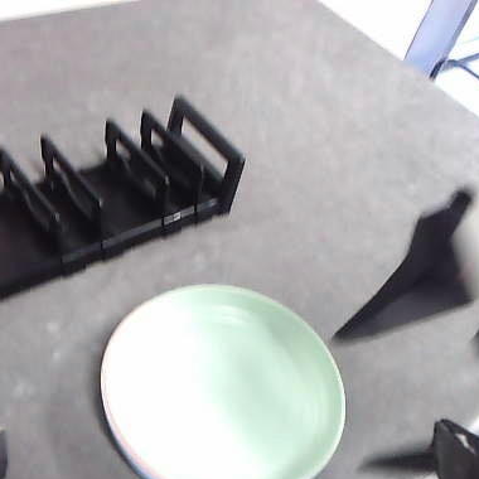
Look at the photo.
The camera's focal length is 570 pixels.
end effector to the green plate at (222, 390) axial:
0.348 meters
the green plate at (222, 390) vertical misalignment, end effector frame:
0.182 meters down
